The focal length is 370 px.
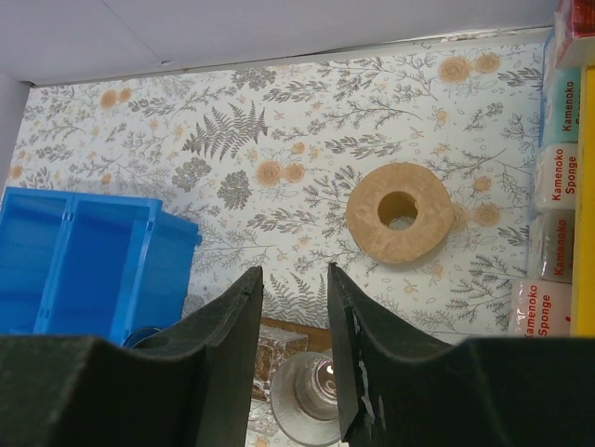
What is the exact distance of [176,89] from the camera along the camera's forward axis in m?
0.641

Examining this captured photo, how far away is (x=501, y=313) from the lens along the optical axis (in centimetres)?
41.4

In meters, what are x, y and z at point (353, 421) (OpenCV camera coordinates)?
(0.013, 0.044, 0.082)

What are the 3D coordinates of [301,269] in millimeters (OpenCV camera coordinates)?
(5, 57, 503)

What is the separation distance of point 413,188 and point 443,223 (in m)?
0.046

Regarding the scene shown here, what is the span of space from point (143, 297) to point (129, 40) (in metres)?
0.440

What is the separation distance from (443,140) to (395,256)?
0.203 meters

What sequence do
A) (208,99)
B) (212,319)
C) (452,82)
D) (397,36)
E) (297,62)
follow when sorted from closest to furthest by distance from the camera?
(212,319), (452,82), (397,36), (297,62), (208,99)

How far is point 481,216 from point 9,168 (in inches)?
35.04

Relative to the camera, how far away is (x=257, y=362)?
38.3cm

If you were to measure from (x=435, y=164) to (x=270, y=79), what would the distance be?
29.1cm

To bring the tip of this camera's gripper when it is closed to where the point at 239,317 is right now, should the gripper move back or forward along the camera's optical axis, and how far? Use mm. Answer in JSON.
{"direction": "back", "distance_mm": 57}

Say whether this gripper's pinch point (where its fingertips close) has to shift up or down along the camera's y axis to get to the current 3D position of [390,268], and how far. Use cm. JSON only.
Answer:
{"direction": "down", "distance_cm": 3.3}

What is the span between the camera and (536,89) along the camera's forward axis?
17.57 inches

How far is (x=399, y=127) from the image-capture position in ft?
1.625

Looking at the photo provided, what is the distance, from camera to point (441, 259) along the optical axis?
0.446 metres

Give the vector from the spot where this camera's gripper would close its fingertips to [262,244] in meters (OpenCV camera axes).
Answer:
(-0.049, 0.005, 0.380)

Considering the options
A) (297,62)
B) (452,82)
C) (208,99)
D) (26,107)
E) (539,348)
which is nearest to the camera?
(539,348)

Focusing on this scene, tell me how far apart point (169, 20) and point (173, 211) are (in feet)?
0.963

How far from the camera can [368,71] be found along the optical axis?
52.6cm

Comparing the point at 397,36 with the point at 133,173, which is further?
the point at 133,173

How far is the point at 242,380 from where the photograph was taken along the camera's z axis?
9.5 centimetres

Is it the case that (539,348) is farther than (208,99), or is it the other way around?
(208,99)

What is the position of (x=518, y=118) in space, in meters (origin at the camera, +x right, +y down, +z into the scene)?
(0.273, -0.134, 0.447)

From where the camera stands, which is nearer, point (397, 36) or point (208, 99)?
point (397, 36)

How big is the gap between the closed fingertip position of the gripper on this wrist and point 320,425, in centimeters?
26.9

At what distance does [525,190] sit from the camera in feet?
1.410
